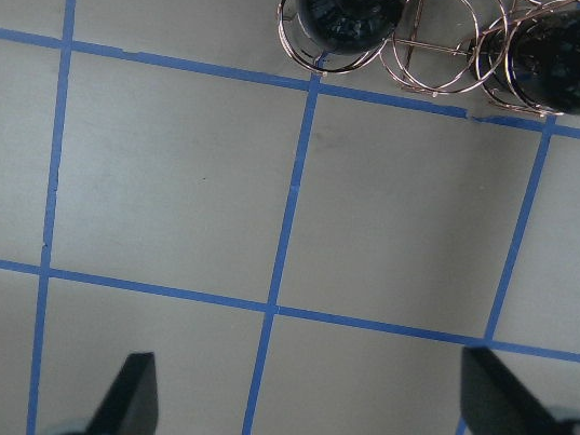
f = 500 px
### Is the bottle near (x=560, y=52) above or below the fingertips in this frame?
above

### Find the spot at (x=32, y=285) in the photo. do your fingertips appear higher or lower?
lower

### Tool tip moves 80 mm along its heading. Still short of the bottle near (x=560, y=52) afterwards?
yep

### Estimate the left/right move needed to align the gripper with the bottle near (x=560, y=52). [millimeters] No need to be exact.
171 mm right

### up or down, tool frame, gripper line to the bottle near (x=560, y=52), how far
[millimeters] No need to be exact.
122 mm up

